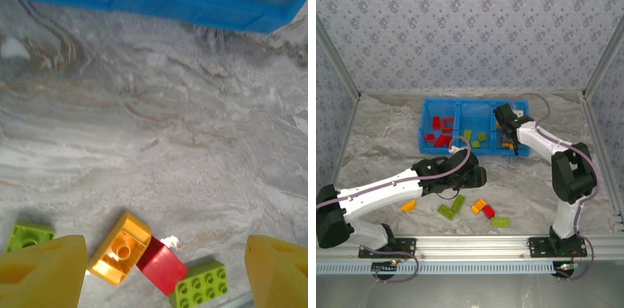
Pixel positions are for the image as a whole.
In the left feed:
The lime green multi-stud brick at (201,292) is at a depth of 26cm.
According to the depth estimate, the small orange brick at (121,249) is 23cm from the camera.
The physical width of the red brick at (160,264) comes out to 4cm.
